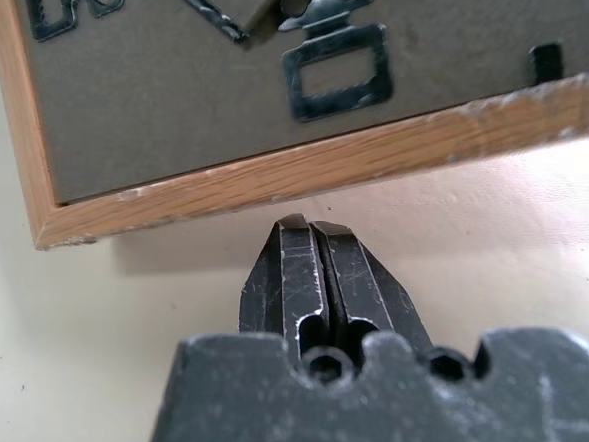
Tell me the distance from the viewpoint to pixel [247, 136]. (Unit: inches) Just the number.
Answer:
3.2
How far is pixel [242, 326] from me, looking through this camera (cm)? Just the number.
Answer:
6.4
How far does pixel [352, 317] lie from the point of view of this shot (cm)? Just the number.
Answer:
6.5
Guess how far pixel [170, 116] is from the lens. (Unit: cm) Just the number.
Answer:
8.8
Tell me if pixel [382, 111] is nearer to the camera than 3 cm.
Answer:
no
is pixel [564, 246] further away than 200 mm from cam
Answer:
no
